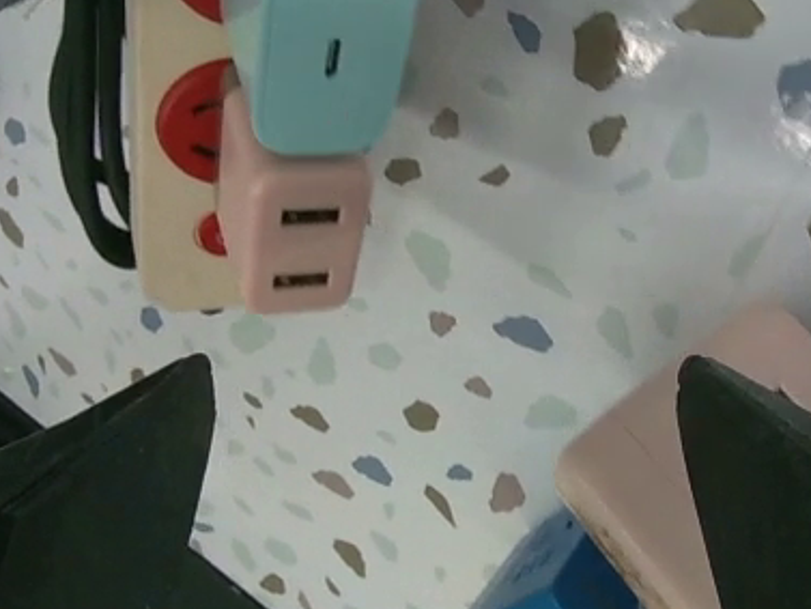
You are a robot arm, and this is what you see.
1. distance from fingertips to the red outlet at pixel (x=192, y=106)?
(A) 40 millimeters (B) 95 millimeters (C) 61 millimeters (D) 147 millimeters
(B) 95 millimeters
